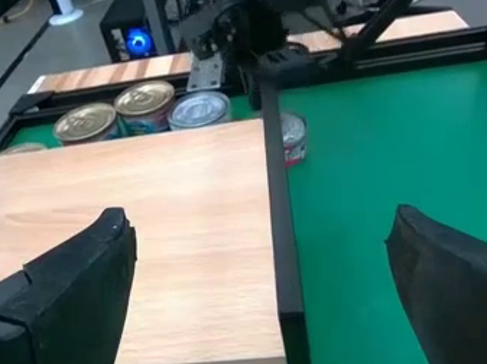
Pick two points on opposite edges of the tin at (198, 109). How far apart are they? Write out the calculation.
Actual size ≈ 8.0 cm
Edges: (169, 115), (228, 103)
Size in the image = √((228 − 169)² + (115 − 103)²) = 60 px
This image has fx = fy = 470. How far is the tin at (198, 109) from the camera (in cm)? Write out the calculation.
Distance from the camera = focal length × actual size / size in the image = 470 × 8.0 / 60 = 62.7 cm
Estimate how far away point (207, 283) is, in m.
0.25
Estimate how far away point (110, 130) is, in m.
0.61
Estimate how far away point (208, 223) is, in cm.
28.0
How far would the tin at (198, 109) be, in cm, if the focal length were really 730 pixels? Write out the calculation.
Distance from the camera = focal length × actual size / size in the image = 730 × 8.0 / 60 = 97.3 cm
